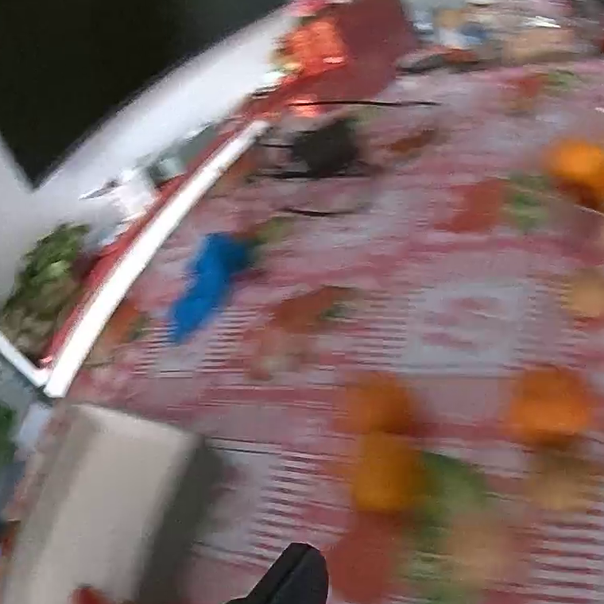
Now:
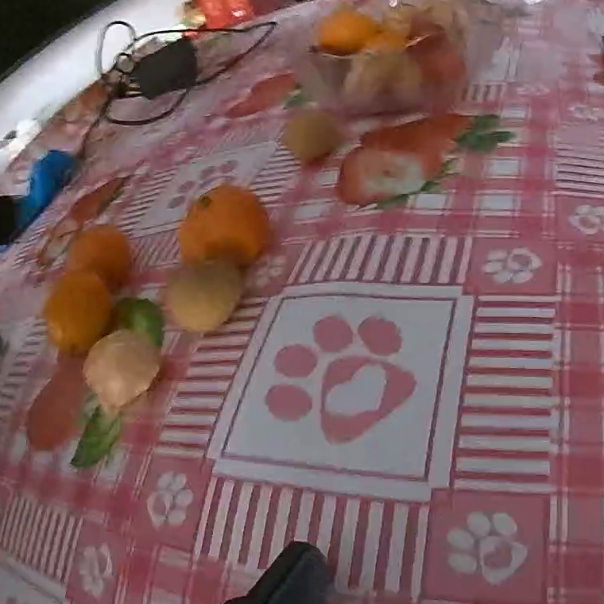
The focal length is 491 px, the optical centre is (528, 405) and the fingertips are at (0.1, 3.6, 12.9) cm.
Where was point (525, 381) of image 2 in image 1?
out of view
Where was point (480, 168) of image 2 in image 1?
out of view
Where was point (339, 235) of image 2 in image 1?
out of view
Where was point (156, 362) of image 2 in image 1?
[500, 533]
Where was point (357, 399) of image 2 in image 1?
out of view
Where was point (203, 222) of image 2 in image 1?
[549, 406]
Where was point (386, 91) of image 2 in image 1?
out of view
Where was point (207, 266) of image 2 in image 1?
[540, 441]
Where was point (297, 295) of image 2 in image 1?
out of view
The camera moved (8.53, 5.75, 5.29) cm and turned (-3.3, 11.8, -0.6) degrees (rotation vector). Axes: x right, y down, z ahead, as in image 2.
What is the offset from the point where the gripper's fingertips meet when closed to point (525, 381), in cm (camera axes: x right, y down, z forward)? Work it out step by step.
In image 1: out of view, so can't triangulate
Depth: about 13.9 cm
Right of the camera = (x - centre x) * depth / focal length = (525 - 528) * 13.9 / 491 = -0.1 cm
Down from the camera = (y - centre y) * depth / focal length = (381 - 405) * 13.9 / 491 = -0.7 cm
From the fingertips = (right, down, depth) - fingertips = (-0.1, -0.7, 13.9) - (0.1, 3.6, 12.9) = (-0.2, -4.3, 1.0) cm
Is that point where the fingertips would close? no
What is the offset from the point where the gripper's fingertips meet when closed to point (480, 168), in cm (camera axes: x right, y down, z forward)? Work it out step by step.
In image 1: out of view, so can't triangulate
Depth: about 19.3 cm
Right of the camera: about -2.1 cm
Down from the camera: about -10.2 cm
From the fingertips = (right, down, depth) - fingertips = (-2.1, -10.2, 19.3) - (0.1, 3.6, 12.9) = (-2.2, -13.8, 6.4) cm
Is that point where the fingertips would close? no
